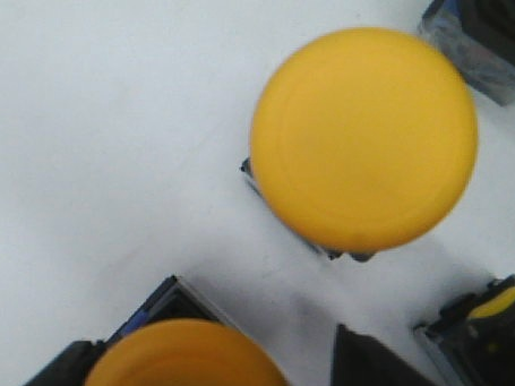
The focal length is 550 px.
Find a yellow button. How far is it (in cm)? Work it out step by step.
Position in the image: (365, 135)
Edges: (251, 140), (475, 140)
Span in pixels = 475 - 251 = 224 px
Physical span ~ 3.7 cm
Depth = focal length * physical span / span in pixels = 550 * 3.7 / 224 = 9.1 cm
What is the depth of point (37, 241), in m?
0.174
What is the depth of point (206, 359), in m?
0.092
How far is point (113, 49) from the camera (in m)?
0.172
